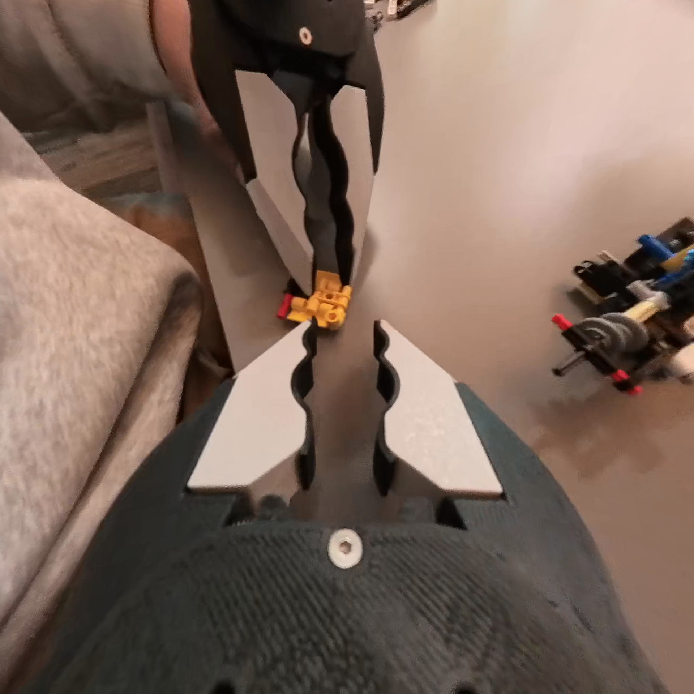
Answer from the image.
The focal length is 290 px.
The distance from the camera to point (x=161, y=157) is 12.2 inches.
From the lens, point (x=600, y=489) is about 5.4 inches away.
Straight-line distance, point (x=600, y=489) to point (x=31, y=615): 9.5 inches.
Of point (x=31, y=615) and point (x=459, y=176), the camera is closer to point (x=31, y=615).
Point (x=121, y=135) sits 52.3 inches from the camera.
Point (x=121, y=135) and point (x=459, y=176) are 70.2 inches apart.
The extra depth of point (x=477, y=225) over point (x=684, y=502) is 2.5 inches.
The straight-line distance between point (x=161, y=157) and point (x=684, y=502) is 19.0 inches.
